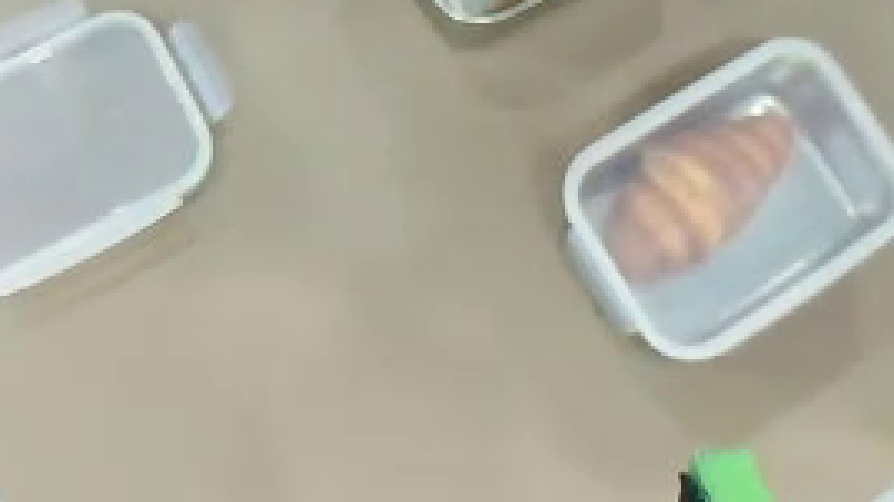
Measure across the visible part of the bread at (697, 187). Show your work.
Real size ≈ 7.0 cm
Opposite edges: (654, 144), (739, 229)
Size in the image = √((739 - 654)² + (229 - 144)²) = 120 px
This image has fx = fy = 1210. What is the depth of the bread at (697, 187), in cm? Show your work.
Depth = focal length × real size / size in the image = 1210 × 7.0 / 120 = 70.6 cm
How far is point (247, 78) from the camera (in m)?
0.733
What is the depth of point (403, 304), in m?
0.689
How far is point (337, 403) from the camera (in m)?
0.672
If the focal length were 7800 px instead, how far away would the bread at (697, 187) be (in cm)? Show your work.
Depth = focal length × real size / size in the image = 7800 × 7.0 / 120 = 455.0 cm
